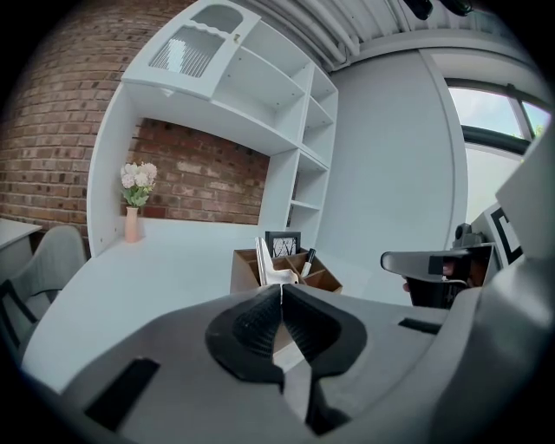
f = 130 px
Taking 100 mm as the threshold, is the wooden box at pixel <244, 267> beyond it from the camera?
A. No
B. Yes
B. Yes
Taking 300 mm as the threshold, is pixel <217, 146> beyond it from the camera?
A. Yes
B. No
A. Yes
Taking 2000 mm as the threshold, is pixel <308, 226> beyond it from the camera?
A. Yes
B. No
B. No
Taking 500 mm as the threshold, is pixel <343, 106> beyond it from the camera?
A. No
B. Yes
B. Yes
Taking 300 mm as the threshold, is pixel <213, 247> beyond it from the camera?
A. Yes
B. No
A. Yes
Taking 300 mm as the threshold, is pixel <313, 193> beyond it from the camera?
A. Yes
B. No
A. Yes
